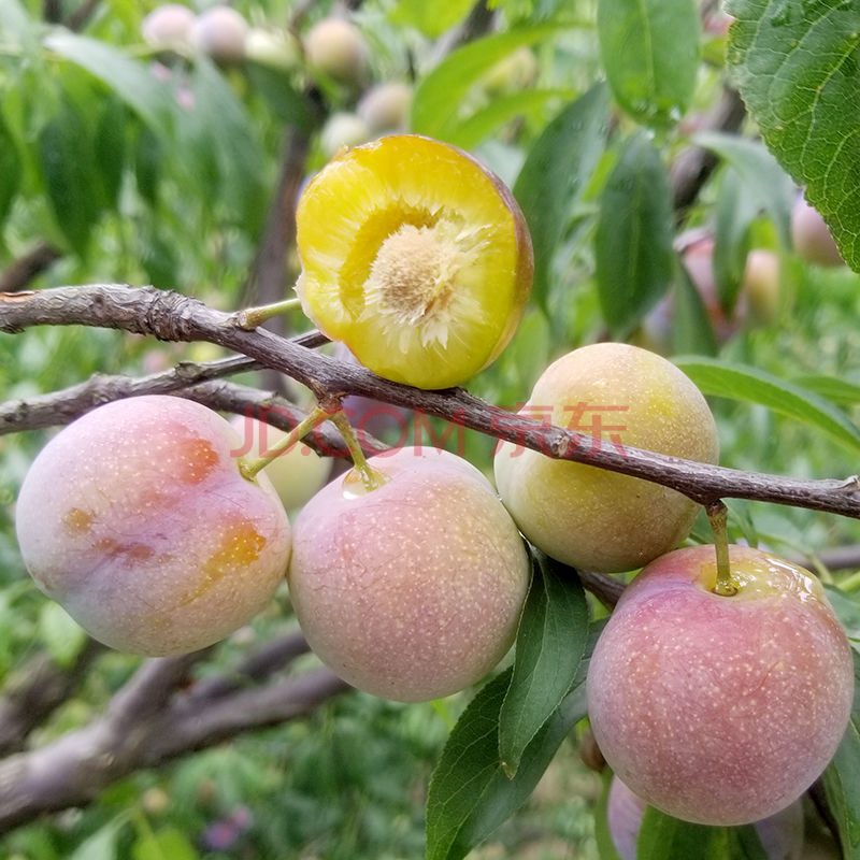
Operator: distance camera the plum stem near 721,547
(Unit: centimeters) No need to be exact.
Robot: 21
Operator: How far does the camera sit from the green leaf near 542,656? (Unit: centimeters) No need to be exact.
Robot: 22
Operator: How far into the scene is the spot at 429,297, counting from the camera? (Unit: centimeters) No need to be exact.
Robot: 21
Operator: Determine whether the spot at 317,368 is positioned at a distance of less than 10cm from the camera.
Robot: Nope
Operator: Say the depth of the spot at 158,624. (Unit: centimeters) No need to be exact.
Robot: 21
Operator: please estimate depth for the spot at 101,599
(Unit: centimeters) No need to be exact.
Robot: 21
